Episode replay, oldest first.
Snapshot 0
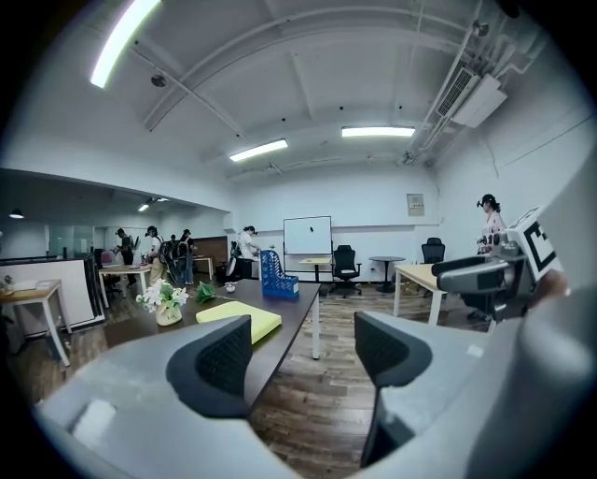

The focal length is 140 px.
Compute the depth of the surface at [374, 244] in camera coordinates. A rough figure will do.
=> About 10 feet
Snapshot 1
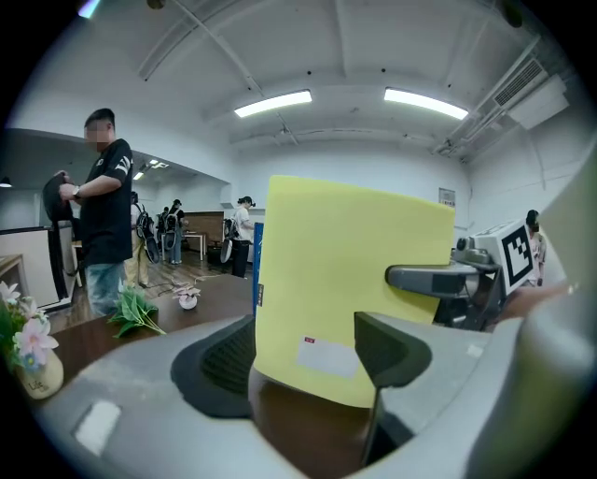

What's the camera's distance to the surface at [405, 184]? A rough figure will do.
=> About 8 feet
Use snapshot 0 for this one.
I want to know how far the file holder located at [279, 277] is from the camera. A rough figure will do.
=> About 3 feet
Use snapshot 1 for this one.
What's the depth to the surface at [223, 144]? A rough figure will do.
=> About 9 feet
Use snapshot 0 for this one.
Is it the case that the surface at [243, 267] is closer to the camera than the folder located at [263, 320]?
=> No
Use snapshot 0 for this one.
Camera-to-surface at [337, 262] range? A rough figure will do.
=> About 10 feet
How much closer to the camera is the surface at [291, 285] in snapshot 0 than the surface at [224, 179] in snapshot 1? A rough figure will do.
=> 7 feet
